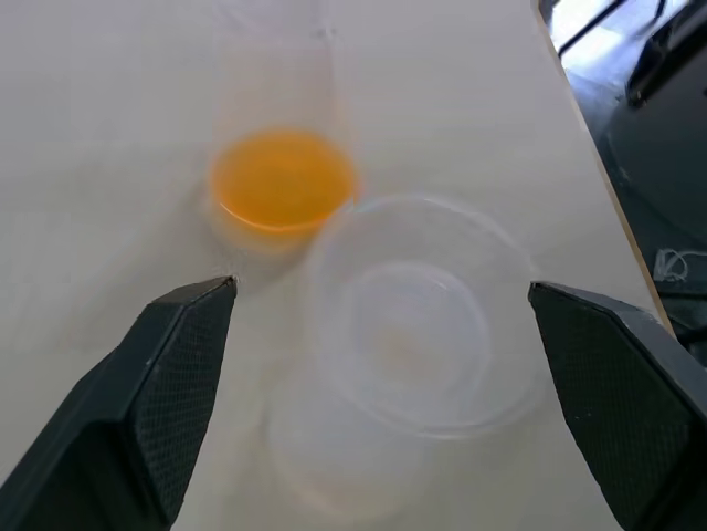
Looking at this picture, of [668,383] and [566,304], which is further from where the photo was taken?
[566,304]

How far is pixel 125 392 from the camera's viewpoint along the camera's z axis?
58 mm

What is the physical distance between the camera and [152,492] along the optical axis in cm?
6.2

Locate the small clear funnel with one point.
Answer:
[414,310]

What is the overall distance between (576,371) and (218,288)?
73 mm

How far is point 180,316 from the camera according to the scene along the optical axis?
0.234 feet

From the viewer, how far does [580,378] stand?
8.1 centimetres

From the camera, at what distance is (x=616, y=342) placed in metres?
0.07

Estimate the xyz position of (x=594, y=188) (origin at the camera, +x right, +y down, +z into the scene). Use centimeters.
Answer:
(19.7, -6.4, 35.4)

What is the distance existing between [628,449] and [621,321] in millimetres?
20

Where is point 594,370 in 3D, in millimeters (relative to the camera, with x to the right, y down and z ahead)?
(42, 18, 76)

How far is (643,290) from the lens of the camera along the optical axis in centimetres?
30.4

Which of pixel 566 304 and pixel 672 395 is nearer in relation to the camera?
pixel 672 395

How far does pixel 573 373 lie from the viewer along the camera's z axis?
84 mm

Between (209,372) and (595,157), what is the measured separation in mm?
392

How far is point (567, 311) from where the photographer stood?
0.289ft

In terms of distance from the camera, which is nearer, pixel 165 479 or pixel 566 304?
pixel 165 479

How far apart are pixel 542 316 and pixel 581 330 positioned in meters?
0.02
